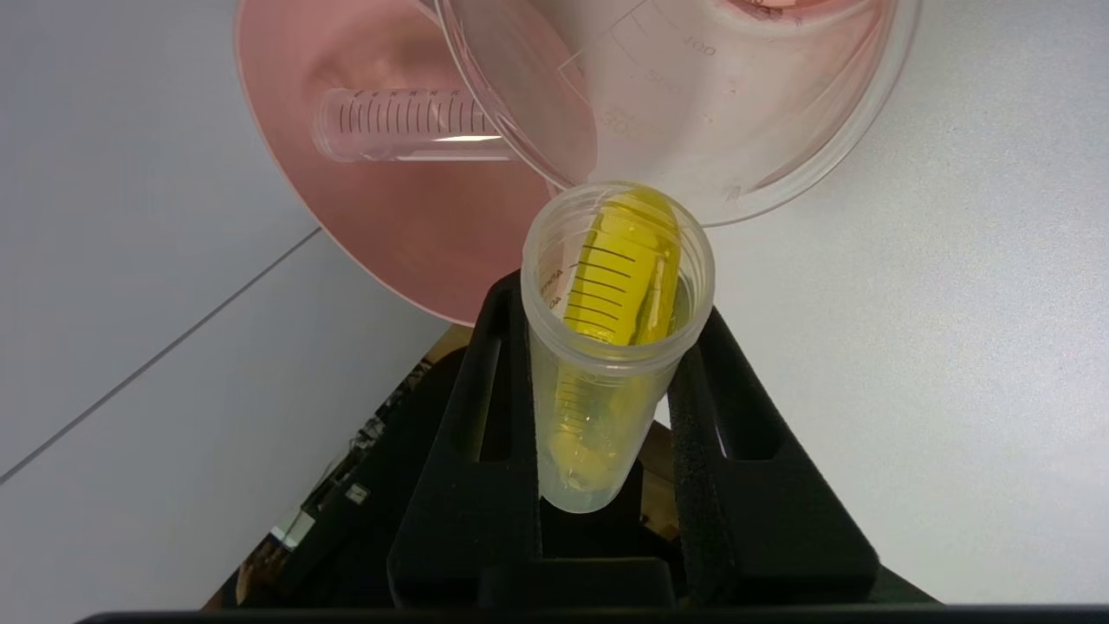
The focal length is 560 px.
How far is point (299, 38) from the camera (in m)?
0.22
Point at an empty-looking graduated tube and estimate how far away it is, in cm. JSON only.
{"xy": [386, 124], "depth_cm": 22.6}
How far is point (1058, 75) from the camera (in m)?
0.15
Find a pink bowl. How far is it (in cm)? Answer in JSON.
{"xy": [429, 219], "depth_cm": 27.8}
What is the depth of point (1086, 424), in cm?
21.1
